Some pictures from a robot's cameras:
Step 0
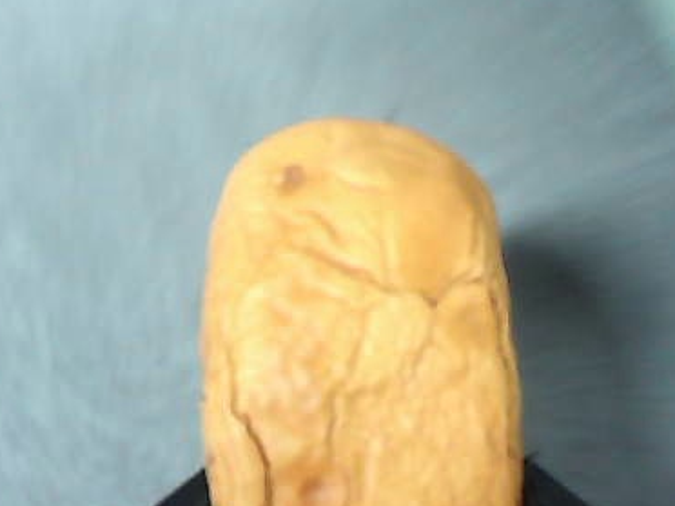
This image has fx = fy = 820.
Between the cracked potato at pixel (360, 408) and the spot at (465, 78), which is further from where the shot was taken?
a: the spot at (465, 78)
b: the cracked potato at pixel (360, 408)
a
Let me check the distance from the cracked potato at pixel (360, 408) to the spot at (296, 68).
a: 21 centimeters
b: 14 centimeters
b
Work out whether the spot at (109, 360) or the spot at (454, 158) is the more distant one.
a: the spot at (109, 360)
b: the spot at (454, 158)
a
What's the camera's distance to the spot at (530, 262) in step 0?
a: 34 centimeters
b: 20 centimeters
b
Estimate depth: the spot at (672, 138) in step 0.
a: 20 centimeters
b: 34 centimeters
a
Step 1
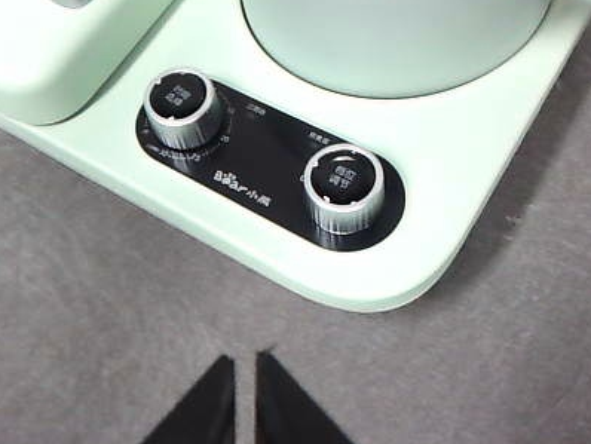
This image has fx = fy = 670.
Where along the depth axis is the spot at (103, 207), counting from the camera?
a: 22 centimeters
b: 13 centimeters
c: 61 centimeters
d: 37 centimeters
d
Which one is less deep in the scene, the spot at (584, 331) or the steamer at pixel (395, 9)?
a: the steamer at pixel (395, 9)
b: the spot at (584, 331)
a
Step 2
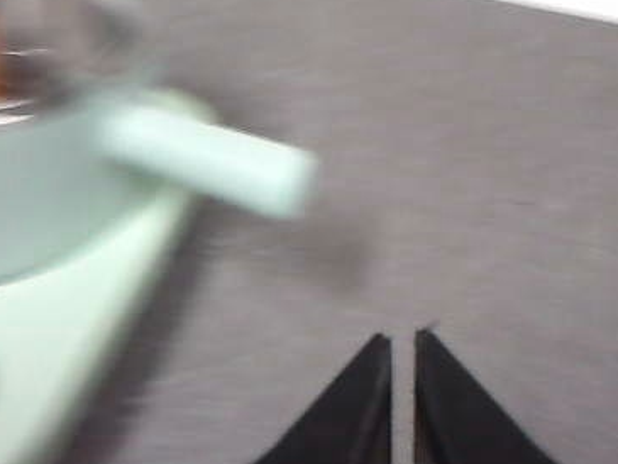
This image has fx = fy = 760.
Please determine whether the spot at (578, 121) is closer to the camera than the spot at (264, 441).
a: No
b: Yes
a
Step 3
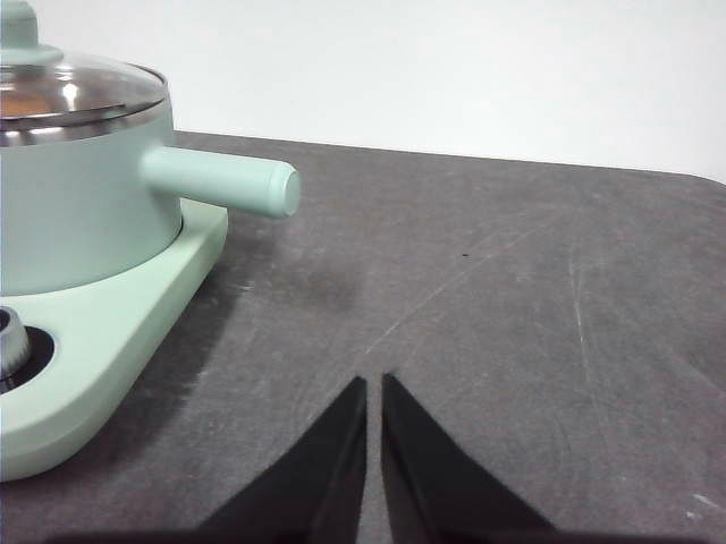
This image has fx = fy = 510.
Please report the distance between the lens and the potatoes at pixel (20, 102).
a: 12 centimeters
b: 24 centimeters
b
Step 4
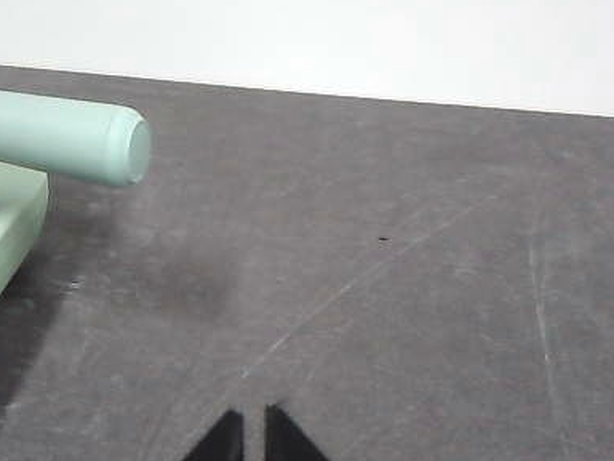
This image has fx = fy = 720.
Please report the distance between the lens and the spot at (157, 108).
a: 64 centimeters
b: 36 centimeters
a
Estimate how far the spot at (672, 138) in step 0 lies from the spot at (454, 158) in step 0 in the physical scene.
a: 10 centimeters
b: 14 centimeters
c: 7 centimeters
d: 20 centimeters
a
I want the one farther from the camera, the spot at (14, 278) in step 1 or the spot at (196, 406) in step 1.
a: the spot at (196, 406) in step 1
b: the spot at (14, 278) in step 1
b
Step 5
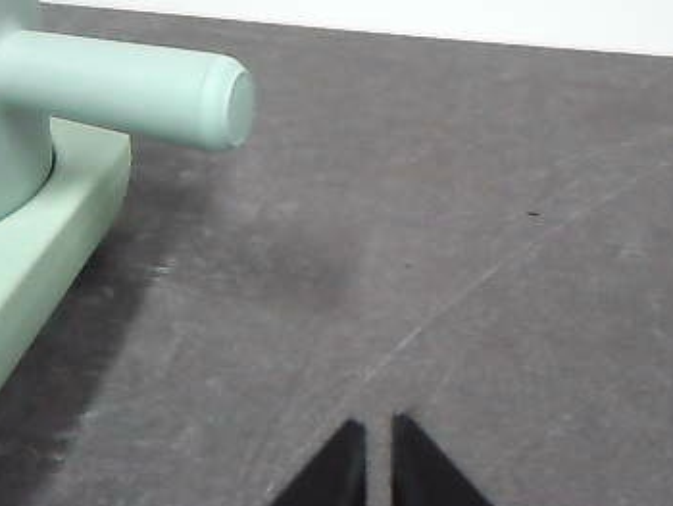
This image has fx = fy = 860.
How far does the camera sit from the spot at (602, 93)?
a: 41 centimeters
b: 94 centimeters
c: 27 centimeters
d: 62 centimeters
d
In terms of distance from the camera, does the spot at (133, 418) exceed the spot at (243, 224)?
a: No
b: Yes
a
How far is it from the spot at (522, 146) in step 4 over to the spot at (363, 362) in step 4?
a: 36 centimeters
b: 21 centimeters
a
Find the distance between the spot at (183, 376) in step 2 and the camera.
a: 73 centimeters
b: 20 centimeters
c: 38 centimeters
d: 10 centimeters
c
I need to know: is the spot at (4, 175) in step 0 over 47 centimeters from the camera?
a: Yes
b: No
b
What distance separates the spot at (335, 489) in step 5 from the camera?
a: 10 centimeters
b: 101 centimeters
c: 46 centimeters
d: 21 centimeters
a
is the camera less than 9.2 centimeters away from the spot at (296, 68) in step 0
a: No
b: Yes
a
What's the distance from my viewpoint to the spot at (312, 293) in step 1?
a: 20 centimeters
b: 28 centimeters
b
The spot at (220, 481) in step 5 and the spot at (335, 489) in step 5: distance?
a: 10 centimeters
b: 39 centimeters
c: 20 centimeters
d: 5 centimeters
c
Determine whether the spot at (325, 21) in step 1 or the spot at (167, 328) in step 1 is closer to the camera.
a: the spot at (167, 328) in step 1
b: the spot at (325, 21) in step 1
b
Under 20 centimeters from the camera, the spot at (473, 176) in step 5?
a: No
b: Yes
a
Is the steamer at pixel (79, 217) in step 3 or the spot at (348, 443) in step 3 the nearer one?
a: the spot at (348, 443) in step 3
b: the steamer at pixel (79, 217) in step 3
a
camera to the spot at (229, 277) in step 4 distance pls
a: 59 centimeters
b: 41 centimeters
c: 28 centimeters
b
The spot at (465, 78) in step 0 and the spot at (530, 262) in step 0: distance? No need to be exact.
5 centimeters.
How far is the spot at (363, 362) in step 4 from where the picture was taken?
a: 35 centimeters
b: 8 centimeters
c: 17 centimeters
a
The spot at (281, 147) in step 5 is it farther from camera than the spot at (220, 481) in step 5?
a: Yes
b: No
a
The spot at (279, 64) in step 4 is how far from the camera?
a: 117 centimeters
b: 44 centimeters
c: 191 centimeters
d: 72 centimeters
d
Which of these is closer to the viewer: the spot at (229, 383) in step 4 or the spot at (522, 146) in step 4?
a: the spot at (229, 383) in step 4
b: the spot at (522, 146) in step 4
a
